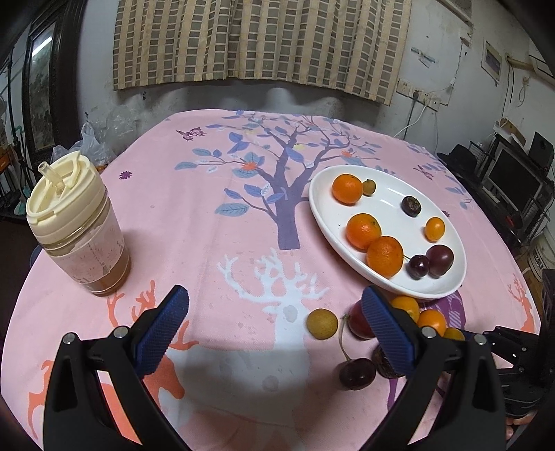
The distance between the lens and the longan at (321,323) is 15.8 cm.
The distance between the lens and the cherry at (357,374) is 12.5 cm.
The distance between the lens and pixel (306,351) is 15.6 cm.
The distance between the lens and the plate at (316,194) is 26.8 cm.
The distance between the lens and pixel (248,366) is 14.1 cm.
